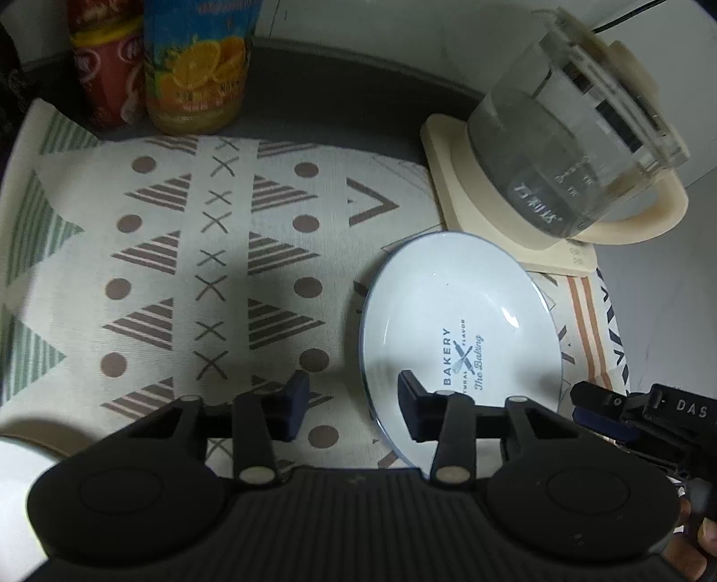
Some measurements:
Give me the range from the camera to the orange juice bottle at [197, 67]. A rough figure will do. about 151 mm
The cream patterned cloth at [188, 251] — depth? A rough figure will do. about 183 mm
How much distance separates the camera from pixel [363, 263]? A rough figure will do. about 221 mm
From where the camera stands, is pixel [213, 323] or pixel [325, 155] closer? pixel [213, 323]
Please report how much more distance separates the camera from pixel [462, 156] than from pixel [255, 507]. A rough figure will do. about 194 mm
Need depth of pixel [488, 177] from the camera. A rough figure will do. about 225 mm
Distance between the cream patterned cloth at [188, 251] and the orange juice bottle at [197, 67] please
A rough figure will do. about 118 mm
